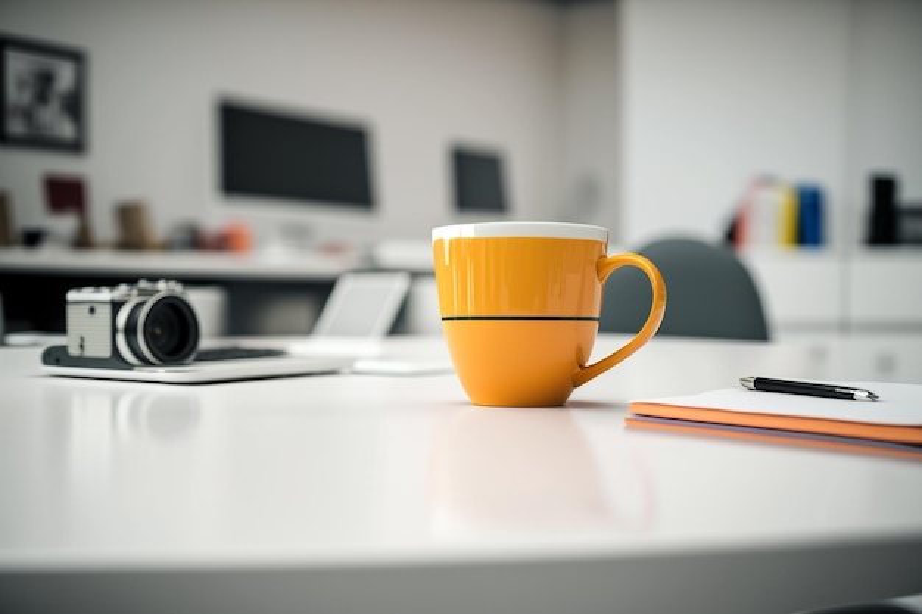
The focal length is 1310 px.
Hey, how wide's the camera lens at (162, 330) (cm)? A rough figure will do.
5 centimetres
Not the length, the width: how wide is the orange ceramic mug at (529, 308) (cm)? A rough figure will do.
11 centimetres
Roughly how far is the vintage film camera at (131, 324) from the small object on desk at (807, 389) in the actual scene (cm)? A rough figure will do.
45 centimetres
